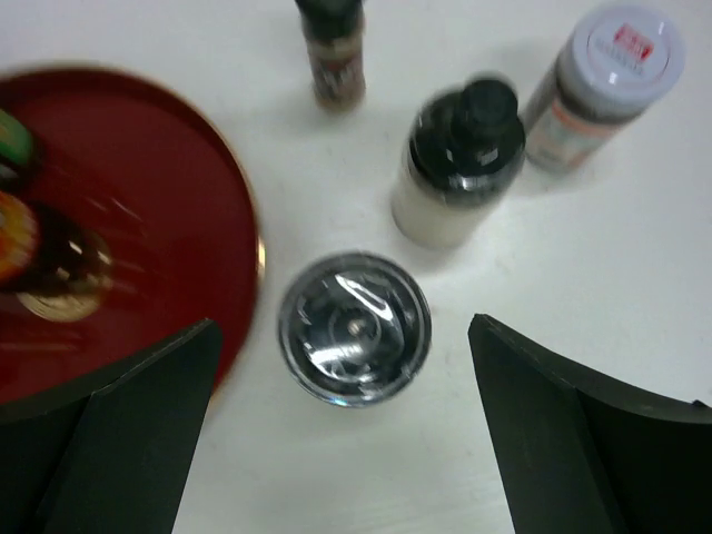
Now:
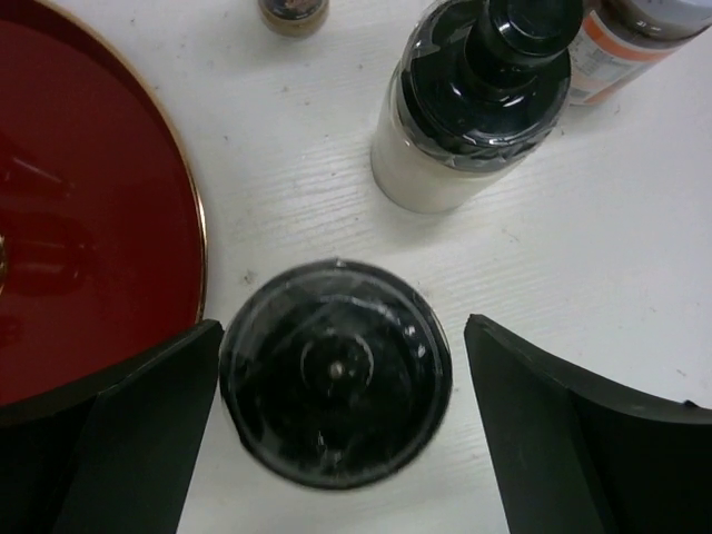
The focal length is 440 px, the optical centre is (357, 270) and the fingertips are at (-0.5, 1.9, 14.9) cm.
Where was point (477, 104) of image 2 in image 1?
[459, 159]
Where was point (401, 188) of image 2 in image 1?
[413, 226]
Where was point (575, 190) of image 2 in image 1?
[557, 234]
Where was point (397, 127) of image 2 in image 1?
[407, 177]
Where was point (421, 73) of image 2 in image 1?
[422, 141]
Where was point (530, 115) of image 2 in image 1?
[495, 167]
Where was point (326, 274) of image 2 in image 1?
[352, 263]
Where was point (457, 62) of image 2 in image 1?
[445, 134]
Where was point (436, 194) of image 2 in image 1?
[440, 230]
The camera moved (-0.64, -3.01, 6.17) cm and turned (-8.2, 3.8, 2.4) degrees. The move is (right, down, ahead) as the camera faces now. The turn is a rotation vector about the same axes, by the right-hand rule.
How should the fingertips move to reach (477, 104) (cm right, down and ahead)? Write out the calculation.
Same point in image 1: (459, 159)
Lens distortion: small
With the camera's turn undone = (459, 159) rotated by (8.2, -3.8, -2.4) degrees = (427, 87)
Parallax in x = 427 - 477 = -50 px
Pixels from centre = 427 - 357 = 70 px
Depth = (focal length · move right - pixels from centre · move ahead) / parallax = (440 · (-0.64) - 70 · 6.17) / (-50) = (-281.6 - 431.9) / (-50) = -713.5 / (-50) = 14.3 cm
Right of the camera = (x - centre x) · depth / focal length = (477 - 357) · 14.3 / 440 = 3.9 cm
Down from the camera = (y - centre y) · depth / focal length = (104 - 270) · 14.3 / 440 = -5.4 cm
Offset = (right, down, depth) - fingertips = (3.9, -5.4, 14.3) - (-0.5, 1.9, 14.9) = (4.4, -7.3, -0.6) cm
Would the fingertips close on that exact spot? no
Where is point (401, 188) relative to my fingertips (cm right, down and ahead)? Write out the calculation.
Same point in image 1: (413, 226)
Lens distortion: small
With the camera's turn undone = (413, 226) rotated by (8.2, -3.8, -2.4) degrees = (381, 160)
Parallax in y = 160 - 188 = -28 px
Pixels from centre = 160 - 270 = -110 px
Depth = (focal length · move down - pixels from centre · move ahead) / parallax = (440 · (-3.01) - (-110) · 6.17) / (-28) = (-1324.4 - (-678.7)) / (-28) = -645.7 / (-28) = 23.1 cm
Right of the camera = (x - centre x) · depth / focal length = (401 - 357) · 23.1 / 440 = 2.3 cm
Down from the camera = (y - centre y) · depth / focal length = (188 - 270) · 23.1 / 440 = -4.3 cm
Offset = (right, down, depth) - fingertips = (2.3, -4.3, 23.1) - (-0.5, 1.9, 14.9) = (2.8, -6.2, 8.2) cm
Would the fingertips close on that exact spot? no
